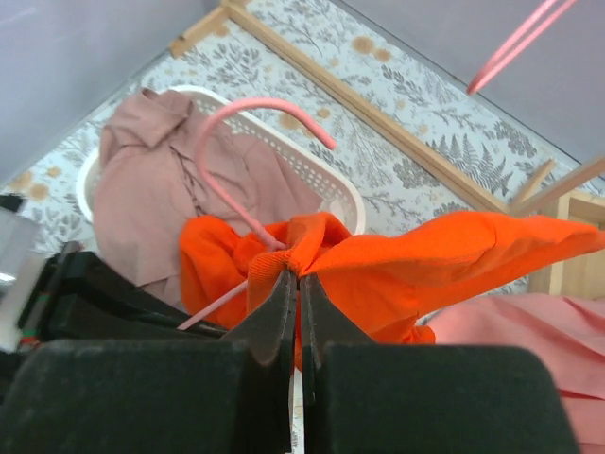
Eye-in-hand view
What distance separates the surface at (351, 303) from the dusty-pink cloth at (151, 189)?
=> 14.9 inches.
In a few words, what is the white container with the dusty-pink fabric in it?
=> A white plastic basket.
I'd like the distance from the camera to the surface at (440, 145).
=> 23.9 inches.
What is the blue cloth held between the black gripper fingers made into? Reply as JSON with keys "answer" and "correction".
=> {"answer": null, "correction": "The cloth at the black gripper fingers is bright orange, not blue."}
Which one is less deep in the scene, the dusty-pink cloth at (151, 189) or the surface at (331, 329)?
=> The surface at (331, 329).
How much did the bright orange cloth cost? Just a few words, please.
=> Can't tell from the photo.
